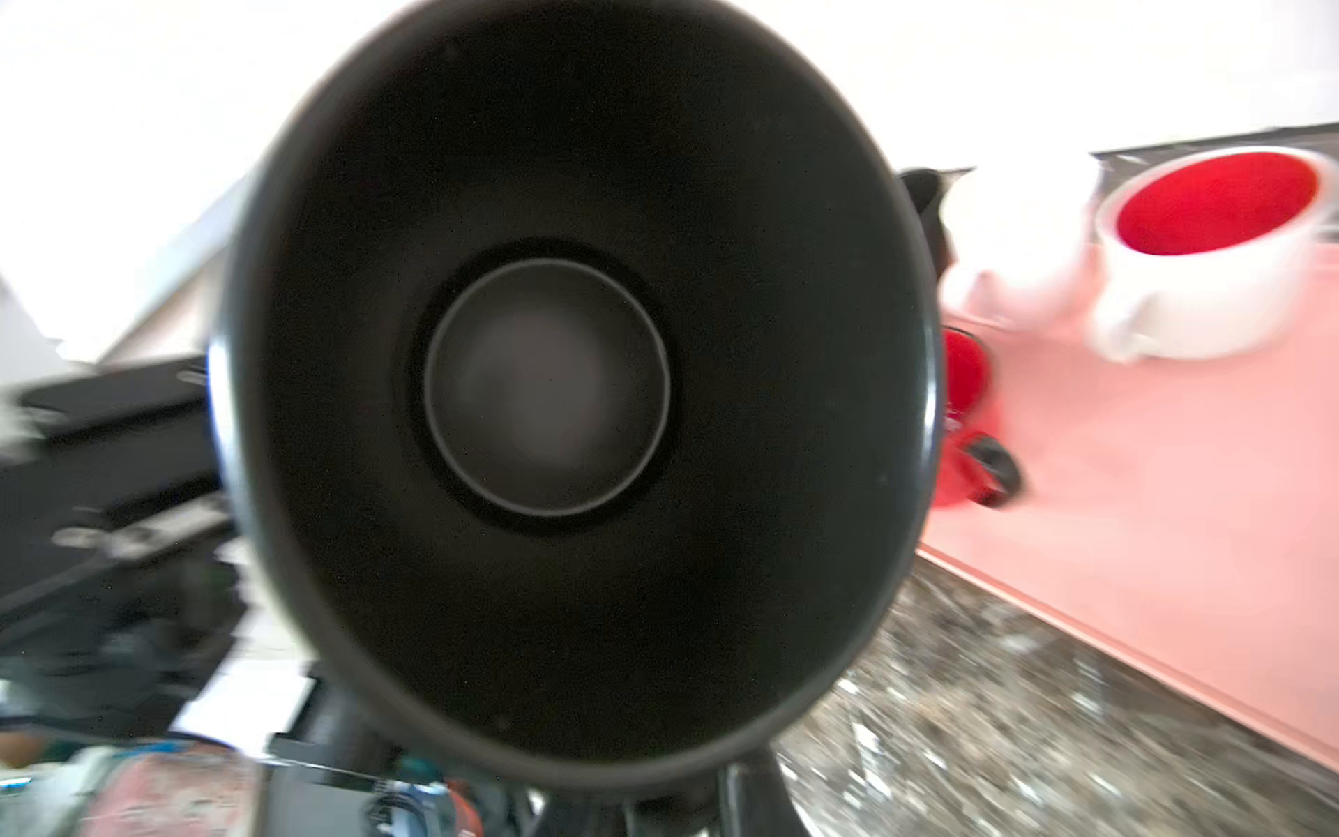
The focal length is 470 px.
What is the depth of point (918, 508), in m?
0.066
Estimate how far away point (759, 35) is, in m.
0.056
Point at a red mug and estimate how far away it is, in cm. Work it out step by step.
Pixel: (969, 428)
Edges: (977, 502), (987, 350)
Span in the image = sqrt((987 - 977)**2 + (502 - 350)**2) = 152 px
Actual span ~ 9.1 cm
Distance from the camera = focal length * actual span / span in the image = 470 * 9.1 / 152 = 28.1 cm
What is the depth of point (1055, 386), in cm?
32.5
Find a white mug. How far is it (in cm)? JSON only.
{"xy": [1006, 251], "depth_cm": 30.2}
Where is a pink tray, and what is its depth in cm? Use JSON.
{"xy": [1164, 545], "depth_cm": 24.9}
